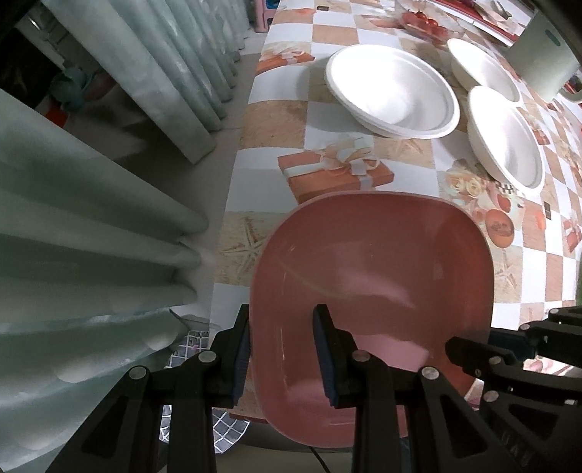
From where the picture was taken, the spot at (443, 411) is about 4 cm away.
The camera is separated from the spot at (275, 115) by 21 cm.
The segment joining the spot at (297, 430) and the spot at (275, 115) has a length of 26 cm.
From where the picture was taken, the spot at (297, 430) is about 10 cm away.
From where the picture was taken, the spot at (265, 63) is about 23 cm away.
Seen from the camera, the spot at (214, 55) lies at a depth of 65 cm.
